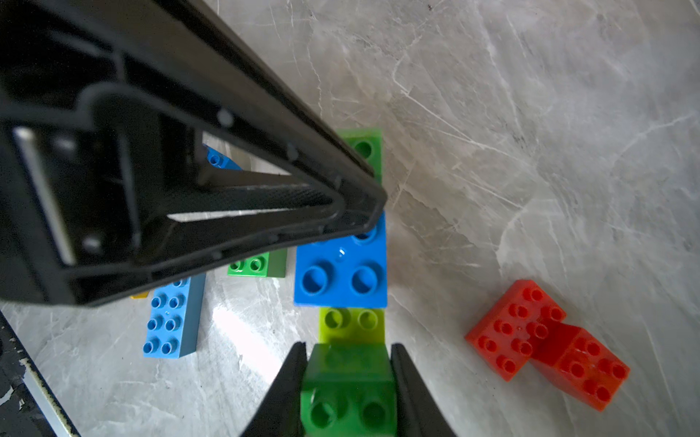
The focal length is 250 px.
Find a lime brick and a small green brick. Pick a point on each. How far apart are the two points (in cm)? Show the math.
Lime brick: pixel (346, 325), depth ≈ 10.5 cm
Small green brick: pixel (268, 264), depth ≈ 18.7 cm
Gap across the image ≈ 6.1 cm
Depth gap = 18.7 - 10.5 = 8.2 cm
Straight-line distance = √(gap across the image² + depth gap²) = √(6.1² + 8.2²) = 10.2 cm
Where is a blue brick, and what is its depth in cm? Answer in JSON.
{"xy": [176, 302], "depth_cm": 20.6}
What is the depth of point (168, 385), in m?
0.209
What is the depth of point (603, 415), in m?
0.176
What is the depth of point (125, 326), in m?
0.224
